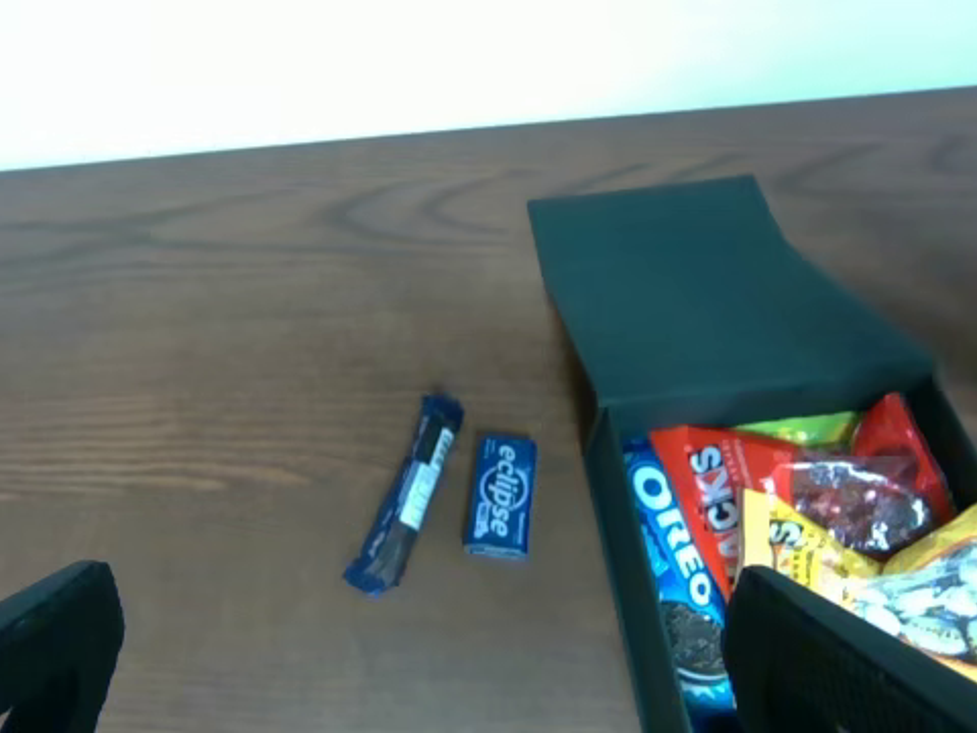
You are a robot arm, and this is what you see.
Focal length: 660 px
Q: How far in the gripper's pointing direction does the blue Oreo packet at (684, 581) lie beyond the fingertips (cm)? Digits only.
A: 21.1
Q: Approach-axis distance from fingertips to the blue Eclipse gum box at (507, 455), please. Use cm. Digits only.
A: 30.2
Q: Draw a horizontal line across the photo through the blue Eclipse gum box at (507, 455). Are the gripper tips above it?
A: no
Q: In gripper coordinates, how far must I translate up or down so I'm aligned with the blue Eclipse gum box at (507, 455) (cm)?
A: down by 17.7
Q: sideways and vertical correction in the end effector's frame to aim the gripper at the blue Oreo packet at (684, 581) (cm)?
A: right by 15.3, down by 20.1
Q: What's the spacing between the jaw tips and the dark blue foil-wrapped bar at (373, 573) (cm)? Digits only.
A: 33.2
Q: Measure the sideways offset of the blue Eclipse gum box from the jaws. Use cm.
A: right by 6.2
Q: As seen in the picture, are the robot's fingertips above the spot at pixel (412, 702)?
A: yes
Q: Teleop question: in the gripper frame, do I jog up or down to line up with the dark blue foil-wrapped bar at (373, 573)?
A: down
